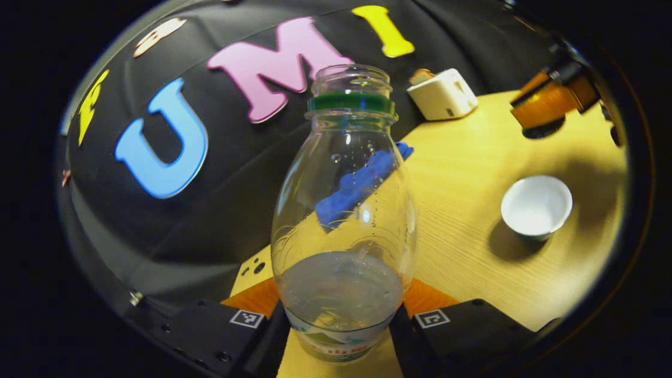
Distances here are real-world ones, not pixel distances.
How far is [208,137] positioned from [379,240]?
1.658ft

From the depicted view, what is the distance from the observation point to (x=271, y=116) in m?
0.441

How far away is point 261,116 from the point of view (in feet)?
1.413

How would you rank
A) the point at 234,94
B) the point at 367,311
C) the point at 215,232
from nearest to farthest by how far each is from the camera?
the point at 367,311, the point at 234,94, the point at 215,232

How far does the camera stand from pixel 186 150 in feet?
1.258

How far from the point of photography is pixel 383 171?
0.252 feet

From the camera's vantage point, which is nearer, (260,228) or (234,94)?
(234,94)

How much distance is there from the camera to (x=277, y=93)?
0.424m

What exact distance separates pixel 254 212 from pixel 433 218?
1.483 ft

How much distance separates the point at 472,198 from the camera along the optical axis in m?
0.235

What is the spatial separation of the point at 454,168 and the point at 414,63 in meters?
0.489

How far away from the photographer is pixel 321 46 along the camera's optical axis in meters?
0.412

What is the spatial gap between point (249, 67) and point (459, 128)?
1.978 feet

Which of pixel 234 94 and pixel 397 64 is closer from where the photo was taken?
pixel 234 94

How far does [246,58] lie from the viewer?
36.1cm

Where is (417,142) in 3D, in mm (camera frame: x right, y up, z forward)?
(249, 158, 529)

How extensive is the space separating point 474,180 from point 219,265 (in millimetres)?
736

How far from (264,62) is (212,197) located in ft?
1.455

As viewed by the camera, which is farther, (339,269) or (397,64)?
(397,64)

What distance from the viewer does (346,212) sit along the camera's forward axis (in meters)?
0.075

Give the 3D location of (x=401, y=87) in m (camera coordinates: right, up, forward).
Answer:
(0.230, 0.399, 0.552)

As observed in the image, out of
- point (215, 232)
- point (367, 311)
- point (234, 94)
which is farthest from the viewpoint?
point (215, 232)

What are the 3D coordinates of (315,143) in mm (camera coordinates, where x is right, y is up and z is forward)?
(-9, 24, 84)
